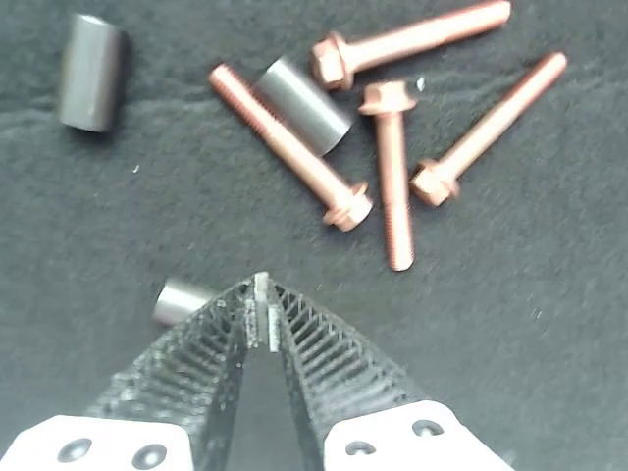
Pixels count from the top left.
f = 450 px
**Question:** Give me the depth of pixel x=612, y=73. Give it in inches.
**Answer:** About 6.6 in from the camera.

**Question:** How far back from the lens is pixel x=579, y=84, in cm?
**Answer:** Close to 16.7 cm.

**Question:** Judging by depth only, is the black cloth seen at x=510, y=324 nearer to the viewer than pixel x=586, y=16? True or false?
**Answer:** False.

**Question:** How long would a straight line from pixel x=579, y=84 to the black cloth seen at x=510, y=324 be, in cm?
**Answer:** They're about 9.9 cm apart.

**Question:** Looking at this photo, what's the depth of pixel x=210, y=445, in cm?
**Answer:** Roughly 8.3 cm from the viewpoint.

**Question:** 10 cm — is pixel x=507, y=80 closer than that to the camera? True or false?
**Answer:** False.

